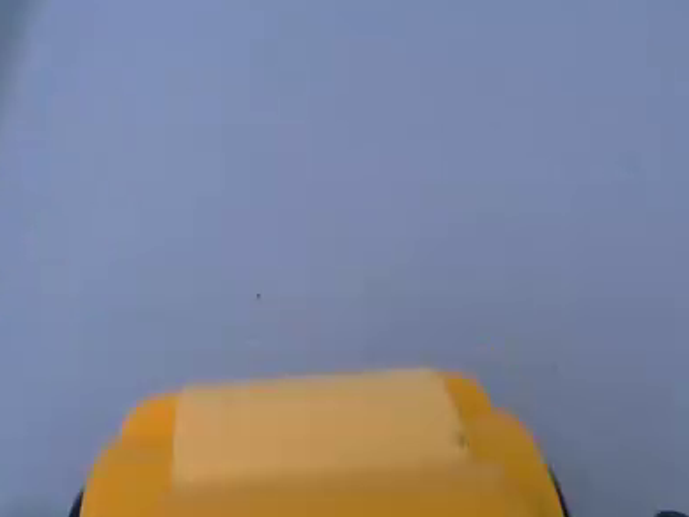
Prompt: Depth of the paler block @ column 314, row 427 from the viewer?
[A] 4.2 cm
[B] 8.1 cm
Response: B

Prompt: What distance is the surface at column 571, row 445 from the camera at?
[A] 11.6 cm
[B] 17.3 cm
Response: A

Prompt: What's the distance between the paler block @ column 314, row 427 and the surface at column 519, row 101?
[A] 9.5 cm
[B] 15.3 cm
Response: A

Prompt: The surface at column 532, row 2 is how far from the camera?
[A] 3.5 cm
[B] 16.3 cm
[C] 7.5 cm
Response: B

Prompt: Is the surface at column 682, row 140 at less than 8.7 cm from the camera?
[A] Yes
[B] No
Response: B

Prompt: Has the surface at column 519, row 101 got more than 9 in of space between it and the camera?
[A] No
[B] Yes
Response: A

